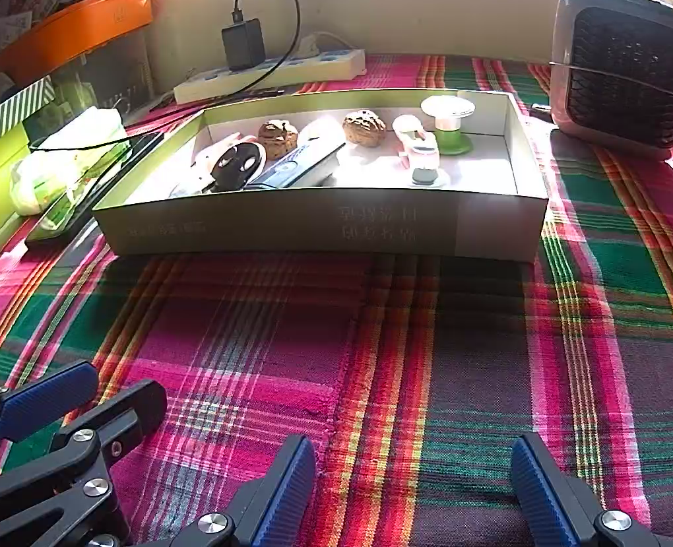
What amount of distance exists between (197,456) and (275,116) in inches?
10.08

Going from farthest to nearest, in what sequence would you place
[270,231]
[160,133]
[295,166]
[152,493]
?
1. [160,133]
2. [295,166]
3. [270,231]
4. [152,493]

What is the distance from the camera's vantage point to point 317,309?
0.560 feet

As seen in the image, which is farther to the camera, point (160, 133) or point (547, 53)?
point (547, 53)

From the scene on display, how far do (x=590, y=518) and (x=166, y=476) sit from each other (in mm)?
133

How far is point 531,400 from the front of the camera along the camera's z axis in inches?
4.81

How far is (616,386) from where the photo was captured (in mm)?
118

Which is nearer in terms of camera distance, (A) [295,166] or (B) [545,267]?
(B) [545,267]

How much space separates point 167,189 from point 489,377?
0.254 meters

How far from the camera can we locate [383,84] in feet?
1.370

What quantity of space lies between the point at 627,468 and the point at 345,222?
15.0 cm

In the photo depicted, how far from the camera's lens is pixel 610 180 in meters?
0.224

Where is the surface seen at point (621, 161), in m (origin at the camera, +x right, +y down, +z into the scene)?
(0.205, -0.094, 0.241)

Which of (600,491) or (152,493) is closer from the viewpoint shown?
(600,491)

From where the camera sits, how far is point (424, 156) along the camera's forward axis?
9.04 inches

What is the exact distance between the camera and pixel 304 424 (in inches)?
5.17

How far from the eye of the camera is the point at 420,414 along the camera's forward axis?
0.127 meters

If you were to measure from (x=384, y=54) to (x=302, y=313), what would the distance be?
50.5 cm

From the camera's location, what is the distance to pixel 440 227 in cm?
17.2

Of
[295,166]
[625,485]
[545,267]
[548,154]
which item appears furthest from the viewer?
[548,154]

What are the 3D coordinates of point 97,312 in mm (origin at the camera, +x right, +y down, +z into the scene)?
(-135, 16, 200)

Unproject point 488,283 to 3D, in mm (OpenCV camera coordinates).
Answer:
(65, 3, 166)
